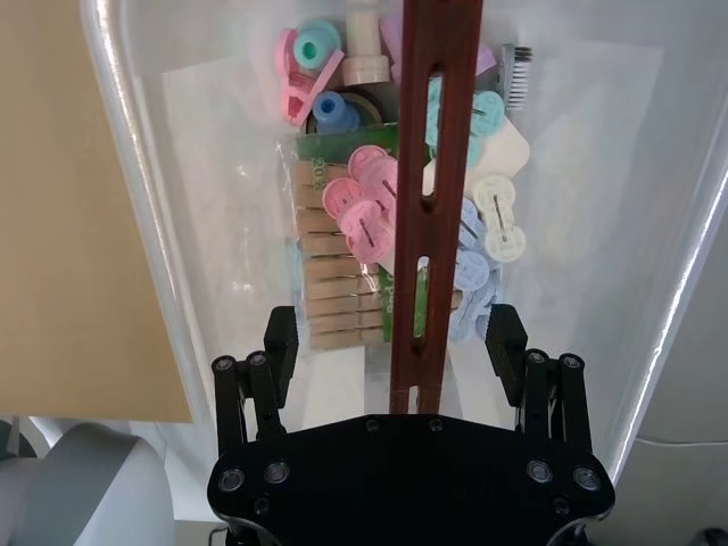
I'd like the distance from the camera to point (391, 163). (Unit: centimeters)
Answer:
24.6cm
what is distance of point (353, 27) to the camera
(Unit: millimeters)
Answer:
243mm
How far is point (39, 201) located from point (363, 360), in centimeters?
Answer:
29.3cm
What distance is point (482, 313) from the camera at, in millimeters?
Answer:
310mm
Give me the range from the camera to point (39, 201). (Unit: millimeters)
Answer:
361mm
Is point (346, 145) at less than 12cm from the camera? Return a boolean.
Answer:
false
